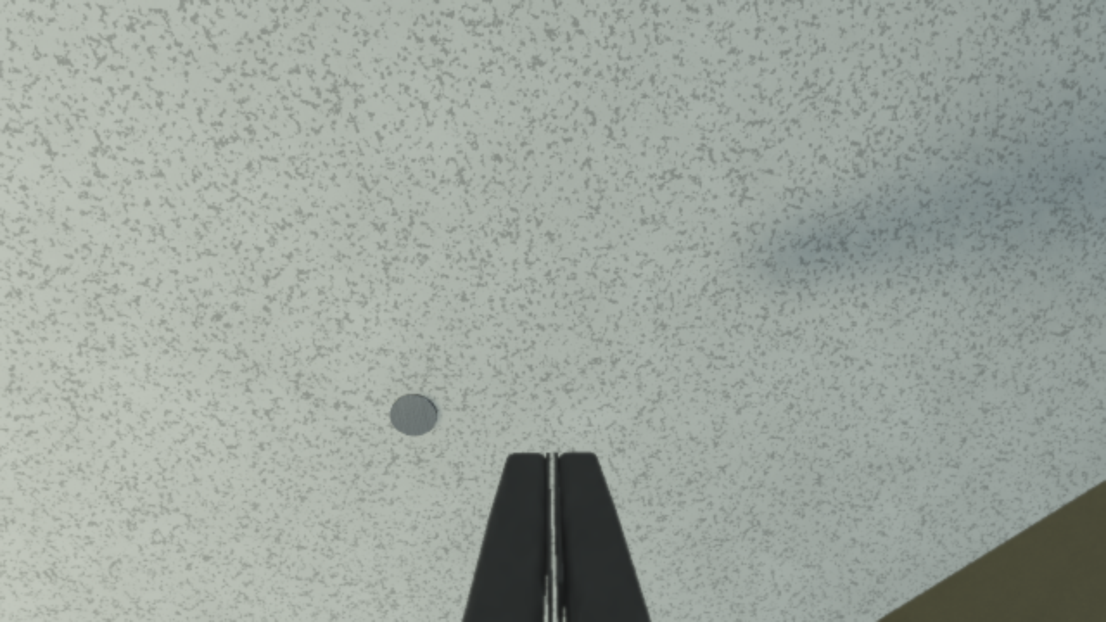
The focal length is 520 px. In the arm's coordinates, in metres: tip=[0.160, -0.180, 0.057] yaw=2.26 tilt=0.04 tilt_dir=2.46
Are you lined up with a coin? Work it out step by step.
Coin: at (413, 415)
Where the gripper would land: (535, 305)
Gap right in the picture ≈ -0.056 m
Gap up in the picture ≈ -0.052 m
Picture right, in the arm's axes = (cos(yaw), sin(yaw)) = (cos(2.26), sin(2.26)) = (-0.636, 0.772)
Picture up, in the arm's axes = (-sin(yaw), cos(yaw)) = (-0.772, -0.636)
Move = gap right × picture right + gap up × picture up = -0.056 × (-0.636, 0.772) + (-0.052) × (-0.772, -0.636) = (0.076, -0.010) m
New position = tip + move = (0.160, -0.180) + (0.076, -0.010) = (0.236, -0.190) m
Length of the move = √(0.076² + (-0.010)²) = 0.077 m
Lined up (within 0.02 m)? 0.077 ≥ 0.02, so no
